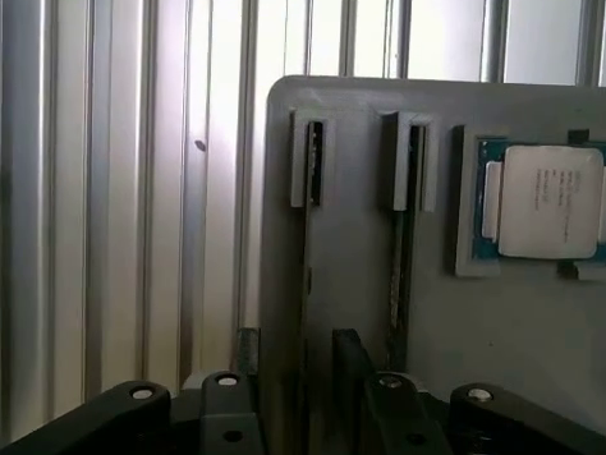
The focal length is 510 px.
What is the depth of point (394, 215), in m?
0.198
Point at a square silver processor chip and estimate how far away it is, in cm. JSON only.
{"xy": [552, 184], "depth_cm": 18.6}
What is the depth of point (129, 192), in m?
0.210
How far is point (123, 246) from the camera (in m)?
0.211
